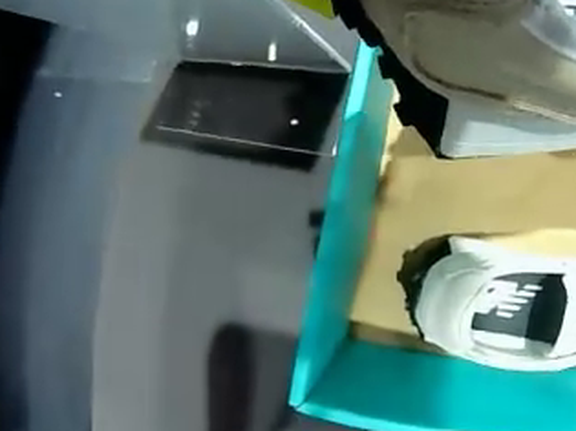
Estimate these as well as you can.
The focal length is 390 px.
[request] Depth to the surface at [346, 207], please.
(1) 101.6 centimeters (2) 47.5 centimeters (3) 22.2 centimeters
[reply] (3) 22.2 centimeters
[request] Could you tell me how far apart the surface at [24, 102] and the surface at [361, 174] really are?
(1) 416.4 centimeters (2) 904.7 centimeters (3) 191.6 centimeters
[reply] (3) 191.6 centimeters
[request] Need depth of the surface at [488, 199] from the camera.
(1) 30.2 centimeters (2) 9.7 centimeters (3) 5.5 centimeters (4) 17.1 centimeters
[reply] (1) 30.2 centimeters
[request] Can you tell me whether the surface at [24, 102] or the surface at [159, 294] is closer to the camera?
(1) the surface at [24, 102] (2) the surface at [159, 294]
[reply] (2) the surface at [159, 294]
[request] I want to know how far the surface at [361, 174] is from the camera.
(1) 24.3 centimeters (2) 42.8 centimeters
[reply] (1) 24.3 centimeters
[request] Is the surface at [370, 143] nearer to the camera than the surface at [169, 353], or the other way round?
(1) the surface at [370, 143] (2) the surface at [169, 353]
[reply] (1) the surface at [370, 143]
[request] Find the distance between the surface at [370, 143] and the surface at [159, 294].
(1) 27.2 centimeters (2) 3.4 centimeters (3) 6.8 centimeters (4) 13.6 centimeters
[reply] (1) 27.2 centimeters
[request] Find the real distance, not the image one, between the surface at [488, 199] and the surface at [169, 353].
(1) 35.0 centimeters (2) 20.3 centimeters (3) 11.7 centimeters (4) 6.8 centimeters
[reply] (1) 35.0 centimeters
